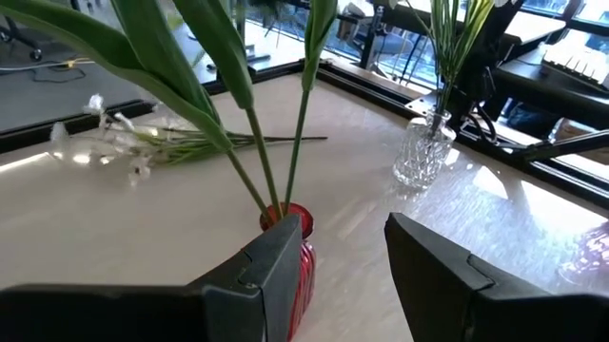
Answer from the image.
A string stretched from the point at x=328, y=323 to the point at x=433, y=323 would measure 8.9 inches.
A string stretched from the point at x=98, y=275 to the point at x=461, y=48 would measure 16.6 inches.
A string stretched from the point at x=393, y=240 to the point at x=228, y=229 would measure 10.7 inches.
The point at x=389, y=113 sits 25.2 inches from the camera.
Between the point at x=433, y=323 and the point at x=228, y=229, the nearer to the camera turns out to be the point at x=433, y=323.
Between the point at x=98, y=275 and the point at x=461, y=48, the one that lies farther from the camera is the point at x=461, y=48.
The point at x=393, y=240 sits 3.6 inches from the camera.
